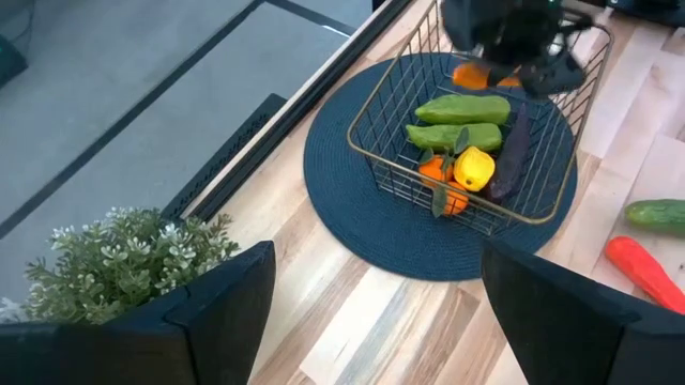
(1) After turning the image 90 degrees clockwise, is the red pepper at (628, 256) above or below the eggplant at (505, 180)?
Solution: below
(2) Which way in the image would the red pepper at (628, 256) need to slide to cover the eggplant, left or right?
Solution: left
